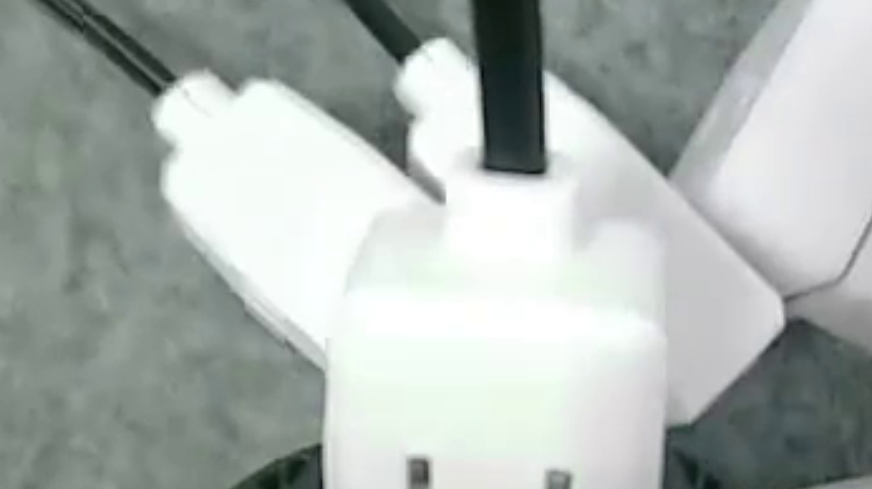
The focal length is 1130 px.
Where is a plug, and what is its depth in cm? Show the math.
Location: (278, 190)
Opposite edges: (214, 267), (326, 115)
Size in the image = sqrt((326 - 214)**2 + (267 - 115)**2) = 189 px
True size ~ 2.2 cm
Depth = focal length * true size / size in the image = 1130 * 2.2 / 189 = 13.2 cm
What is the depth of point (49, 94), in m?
0.155
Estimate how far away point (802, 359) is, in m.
0.175
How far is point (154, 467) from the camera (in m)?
0.150
